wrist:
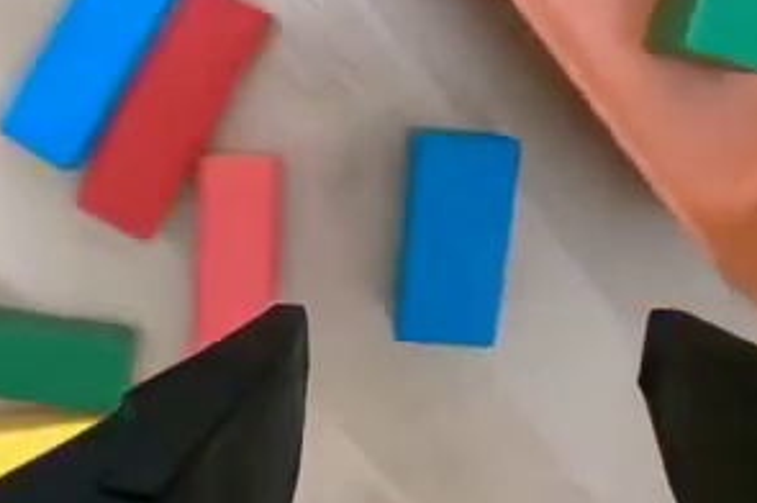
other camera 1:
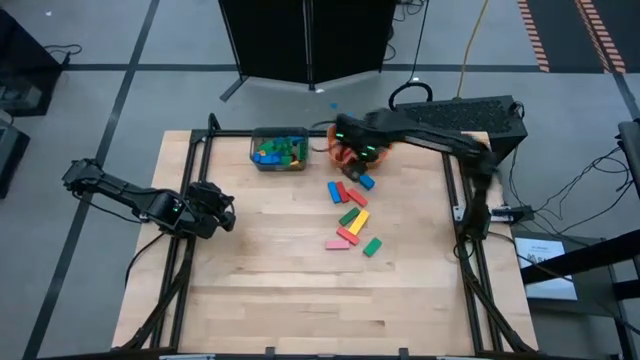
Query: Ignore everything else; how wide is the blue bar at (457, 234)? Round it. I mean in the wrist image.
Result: 3cm
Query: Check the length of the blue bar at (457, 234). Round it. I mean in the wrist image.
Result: 6cm
